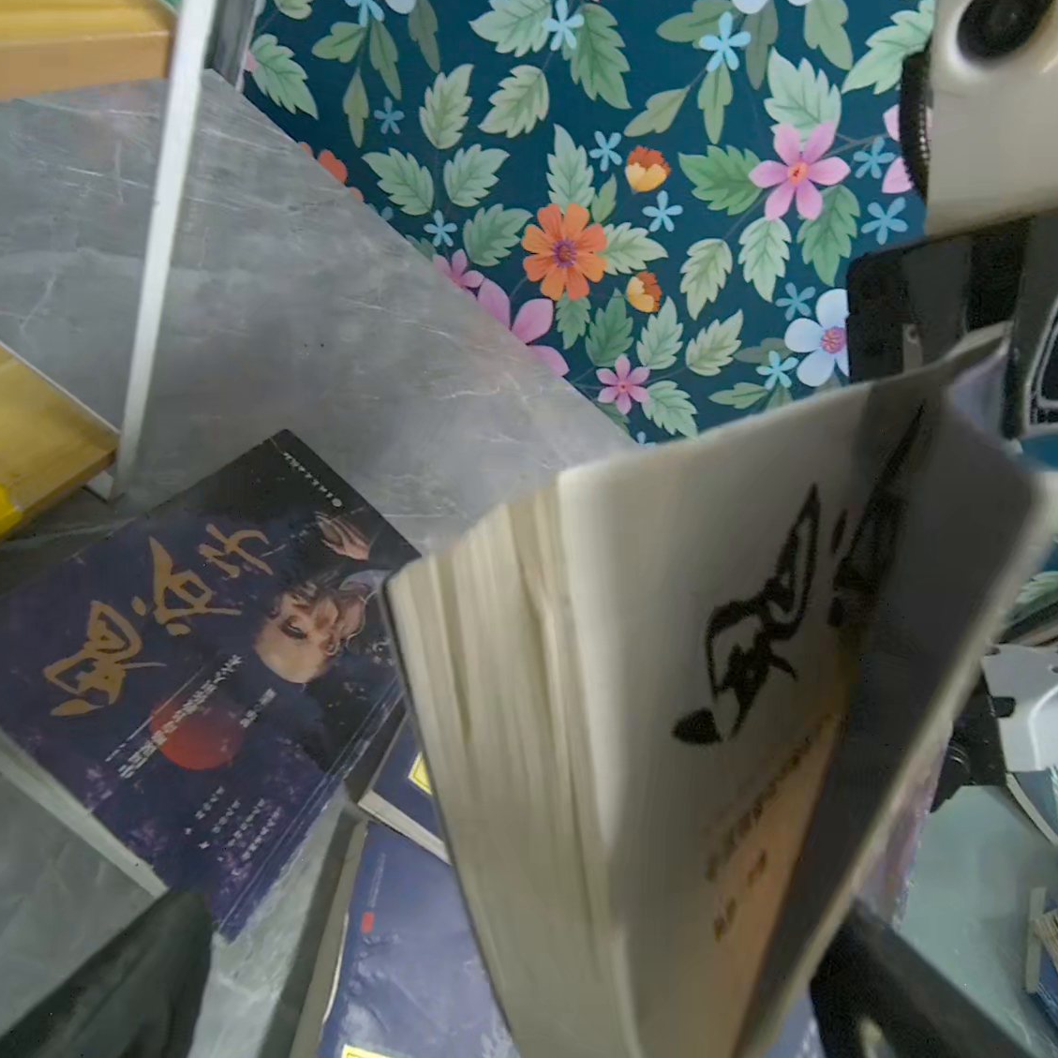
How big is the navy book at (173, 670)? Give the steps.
Real size ≈ 20.2 cm
Edge pixels: (58, 815), (333, 472)
Apparent size = √((333 − 58)² + (815 − 472)²) = 440 px
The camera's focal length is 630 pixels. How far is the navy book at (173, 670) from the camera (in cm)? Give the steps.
Depth = focal length × real size ÷ apparent size = 630 × 20.2 ÷ 440 = 28.9 cm
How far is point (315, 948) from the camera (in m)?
0.266
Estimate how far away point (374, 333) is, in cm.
50.4
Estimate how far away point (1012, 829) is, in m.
0.665
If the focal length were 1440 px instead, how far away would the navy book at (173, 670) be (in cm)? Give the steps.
Depth = focal length × real size ÷ apparent size = 1440 × 20.2 ÷ 440 = 66.1 cm
